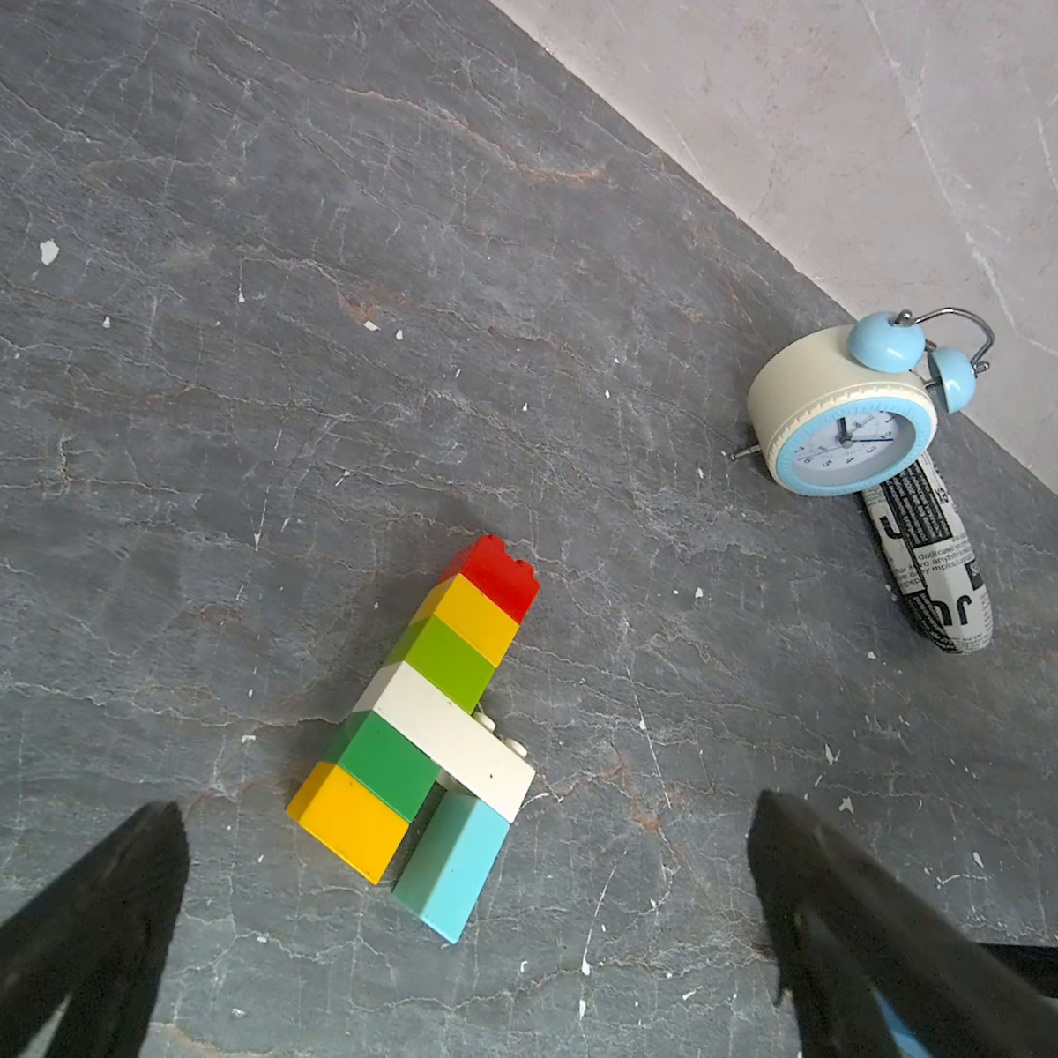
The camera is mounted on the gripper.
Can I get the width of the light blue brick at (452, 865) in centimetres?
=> I'd put it at 2.8 cm.
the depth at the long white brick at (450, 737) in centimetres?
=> Roughly 21.0 cm from the viewpoint.
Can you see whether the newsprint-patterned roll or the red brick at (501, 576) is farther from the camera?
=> The newsprint-patterned roll sits farther back.
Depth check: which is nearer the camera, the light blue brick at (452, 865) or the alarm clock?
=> Closer: the light blue brick
